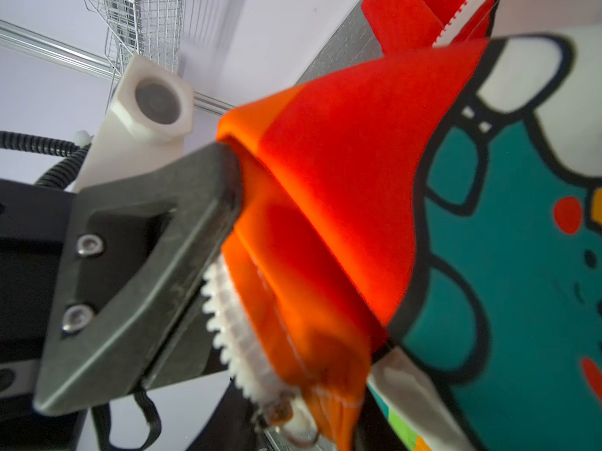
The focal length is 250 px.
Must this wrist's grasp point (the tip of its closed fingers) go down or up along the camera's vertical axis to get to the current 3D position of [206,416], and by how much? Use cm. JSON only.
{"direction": "down", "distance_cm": 43.9}

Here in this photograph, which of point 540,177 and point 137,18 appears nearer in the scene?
point 540,177

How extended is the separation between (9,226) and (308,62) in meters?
0.634

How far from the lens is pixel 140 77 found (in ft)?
0.386

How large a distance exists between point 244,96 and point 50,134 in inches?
18.93

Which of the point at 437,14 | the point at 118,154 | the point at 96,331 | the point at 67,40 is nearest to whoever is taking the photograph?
the point at 96,331

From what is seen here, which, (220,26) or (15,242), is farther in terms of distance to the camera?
(220,26)

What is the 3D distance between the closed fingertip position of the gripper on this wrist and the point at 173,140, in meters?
0.116

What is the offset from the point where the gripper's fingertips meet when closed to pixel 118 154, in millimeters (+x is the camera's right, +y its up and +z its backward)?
(-87, 80, -25)

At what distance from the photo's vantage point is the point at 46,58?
599 mm

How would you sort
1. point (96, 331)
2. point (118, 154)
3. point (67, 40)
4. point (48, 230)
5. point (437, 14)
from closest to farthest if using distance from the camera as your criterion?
point (96, 331) < point (48, 230) < point (118, 154) < point (437, 14) < point (67, 40)

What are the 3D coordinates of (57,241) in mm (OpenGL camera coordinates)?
(-84, -5, -86)

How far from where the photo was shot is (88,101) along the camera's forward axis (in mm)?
633

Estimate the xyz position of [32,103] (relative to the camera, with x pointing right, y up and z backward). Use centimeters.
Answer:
(-63.8, 27.1, -58.2)

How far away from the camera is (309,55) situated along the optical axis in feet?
1.878

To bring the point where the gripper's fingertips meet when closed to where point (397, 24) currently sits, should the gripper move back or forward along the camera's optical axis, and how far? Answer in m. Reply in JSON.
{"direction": "forward", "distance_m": 0.160}

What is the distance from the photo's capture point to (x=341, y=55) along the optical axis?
17.47 inches

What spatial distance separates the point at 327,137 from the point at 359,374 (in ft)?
0.162

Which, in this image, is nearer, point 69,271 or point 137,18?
point 69,271

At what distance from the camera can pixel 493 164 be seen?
6.2 centimetres

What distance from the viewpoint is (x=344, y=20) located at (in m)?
0.448

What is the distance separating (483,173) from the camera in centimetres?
6.1

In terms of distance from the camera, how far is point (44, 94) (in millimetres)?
594

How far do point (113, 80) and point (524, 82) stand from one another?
2.882 feet

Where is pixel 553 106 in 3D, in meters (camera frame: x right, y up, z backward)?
(0.062, 0.027, -0.062)

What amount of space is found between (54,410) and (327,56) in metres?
0.563

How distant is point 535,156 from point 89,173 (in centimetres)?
16.5
